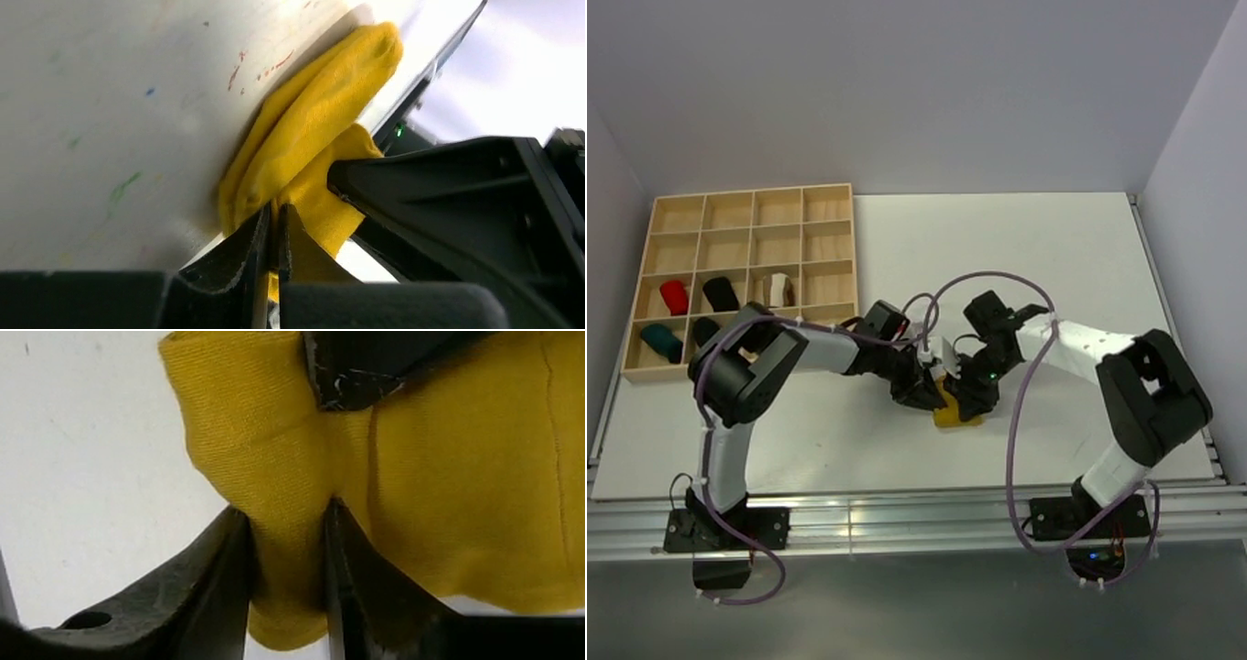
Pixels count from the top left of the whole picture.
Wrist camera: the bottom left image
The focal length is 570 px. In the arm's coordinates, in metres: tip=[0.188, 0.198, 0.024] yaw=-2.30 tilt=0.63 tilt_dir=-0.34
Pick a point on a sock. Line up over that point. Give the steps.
Sock: pixel (499, 477)
Going straight down, the gripper lands at: (288, 513)
Gap right in the picture ≈ 0.052 m
Gap up in the picture ≈ 0.012 m
Picture right, in the arm's axes = (cos(yaw), sin(yaw)) = (cos(-2.30), sin(-2.30)) = (-0.666, -0.746)
Picture up, in the arm's axes = (-sin(yaw), cos(yaw)) = (0.746, -0.666)
Move = gap right × picture right + gap up × picture up = 0.052 × (-0.666, -0.746) + 0.012 × (0.746, -0.666) = (-0.026, -0.047) m
Target = tip + move = (0.188, 0.198) + (-0.026, -0.047) = (0.162, 0.151) m
Length of the move = √((-0.026)² + (-0.047)²) = 0.054 m
Lined up to begin with (within 0.02 m)? 0.054 ≥ 0.02, so no
